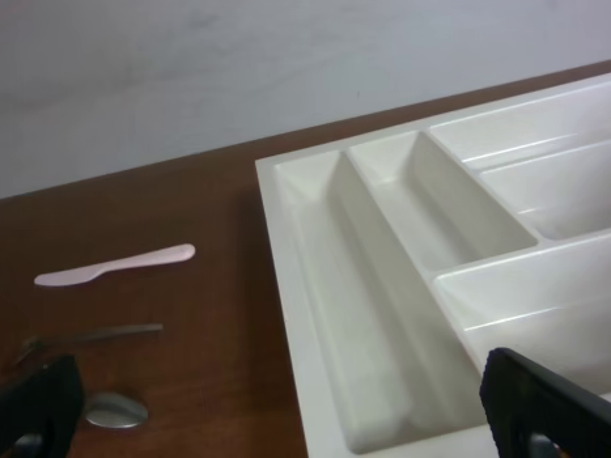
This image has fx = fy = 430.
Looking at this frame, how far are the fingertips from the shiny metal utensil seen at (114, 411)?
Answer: About 235 millimetres.
